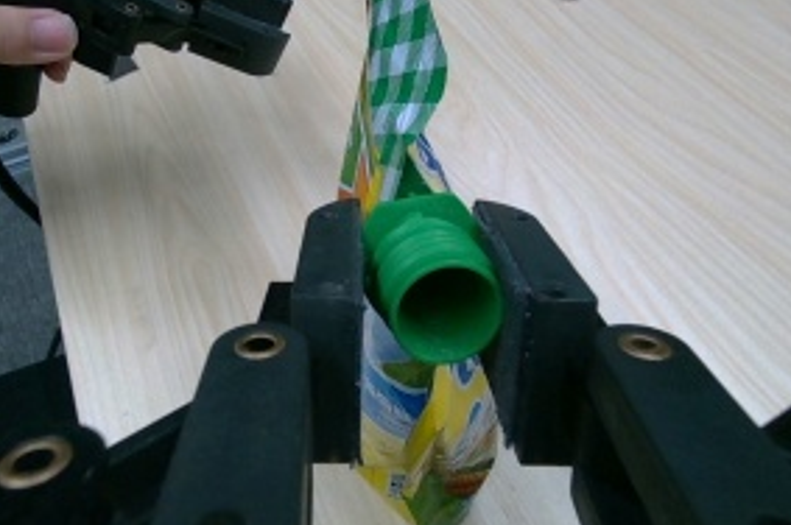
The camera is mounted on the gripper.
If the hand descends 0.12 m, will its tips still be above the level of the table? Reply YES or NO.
YES

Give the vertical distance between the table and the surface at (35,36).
about 0.130 m

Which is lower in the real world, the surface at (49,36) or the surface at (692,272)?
the surface at (692,272)

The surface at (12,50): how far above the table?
about 0.126 m

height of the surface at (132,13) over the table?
about 0.131 m

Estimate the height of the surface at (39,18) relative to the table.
about 0.134 m

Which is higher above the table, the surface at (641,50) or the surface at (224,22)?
the surface at (224,22)

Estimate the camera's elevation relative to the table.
about 0.262 m

